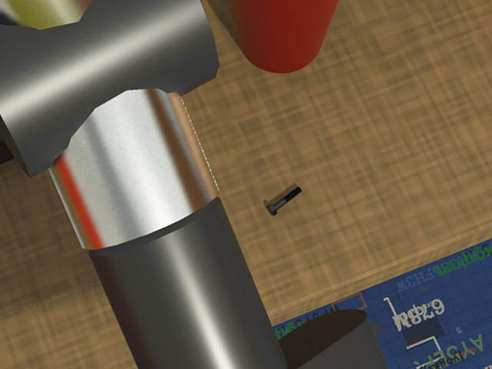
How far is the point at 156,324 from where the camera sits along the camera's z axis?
0.420 m

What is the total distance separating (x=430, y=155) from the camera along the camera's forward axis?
69.9 cm

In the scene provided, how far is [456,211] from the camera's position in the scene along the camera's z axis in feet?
2.251

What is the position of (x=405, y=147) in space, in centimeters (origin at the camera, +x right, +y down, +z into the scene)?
(9.4, -2.2, 70.1)

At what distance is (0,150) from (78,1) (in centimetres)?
30.0

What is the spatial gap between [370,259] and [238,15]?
156mm

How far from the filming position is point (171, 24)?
0.400 metres

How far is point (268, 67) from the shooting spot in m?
0.712

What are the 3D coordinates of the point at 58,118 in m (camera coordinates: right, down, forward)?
(-0.062, -0.022, 0.396)

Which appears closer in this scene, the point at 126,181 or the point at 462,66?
the point at 126,181

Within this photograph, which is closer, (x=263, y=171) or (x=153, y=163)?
(x=153, y=163)

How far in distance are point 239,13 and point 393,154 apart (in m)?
0.124

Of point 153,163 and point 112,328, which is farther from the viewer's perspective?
point 112,328

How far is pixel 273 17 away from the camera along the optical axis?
64.1cm

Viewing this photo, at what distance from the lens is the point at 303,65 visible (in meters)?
0.716

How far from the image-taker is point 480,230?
684mm

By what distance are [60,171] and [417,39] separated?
0.365 metres
